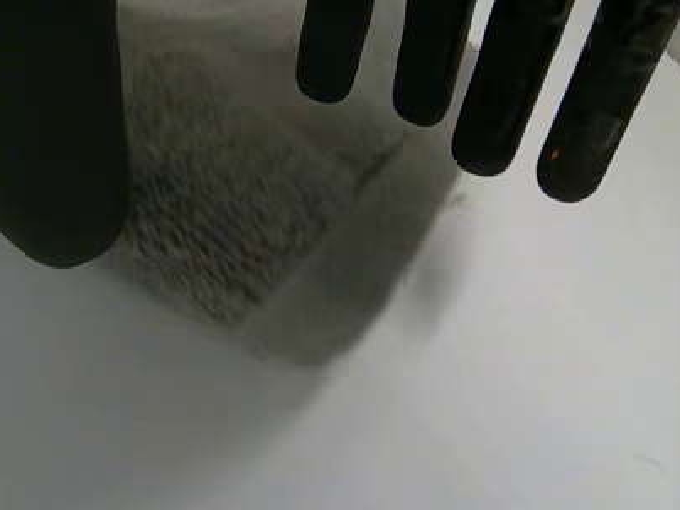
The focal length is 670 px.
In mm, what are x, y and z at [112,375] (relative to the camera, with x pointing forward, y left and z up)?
(131, 45, -24)

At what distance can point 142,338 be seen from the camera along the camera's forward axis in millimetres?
137

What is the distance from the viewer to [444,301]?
0.202m

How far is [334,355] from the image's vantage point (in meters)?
0.166

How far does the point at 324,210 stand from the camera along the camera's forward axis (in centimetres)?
19.0

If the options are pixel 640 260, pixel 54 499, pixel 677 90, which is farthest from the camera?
pixel 677 90

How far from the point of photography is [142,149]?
0.161 meters

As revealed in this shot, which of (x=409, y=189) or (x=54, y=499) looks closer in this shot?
(x=54, y=499)

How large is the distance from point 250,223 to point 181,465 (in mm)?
64

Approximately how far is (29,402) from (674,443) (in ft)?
0.721

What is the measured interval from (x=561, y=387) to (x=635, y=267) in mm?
105

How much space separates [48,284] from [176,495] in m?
0.048

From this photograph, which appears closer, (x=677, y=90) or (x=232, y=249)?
(x=232, y=249)

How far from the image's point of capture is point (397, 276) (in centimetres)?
19.4

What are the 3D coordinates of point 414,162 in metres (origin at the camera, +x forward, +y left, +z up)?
(0.228, -0.025, 0.032)

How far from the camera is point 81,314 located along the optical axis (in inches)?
5.18

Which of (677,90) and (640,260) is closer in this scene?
(640,260)

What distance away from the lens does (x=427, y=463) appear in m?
0.167

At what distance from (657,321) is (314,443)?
7.65 inches

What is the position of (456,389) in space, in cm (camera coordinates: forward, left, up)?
(18.6, -3.2, -3.7)

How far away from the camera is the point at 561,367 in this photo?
22.2cm

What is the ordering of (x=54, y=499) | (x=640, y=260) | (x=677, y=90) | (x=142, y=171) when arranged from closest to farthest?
(x=54, y=499)
(x=142, y=171)
(x=640, y=260)
(x=677, y=90)

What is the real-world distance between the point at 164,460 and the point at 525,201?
0.181m
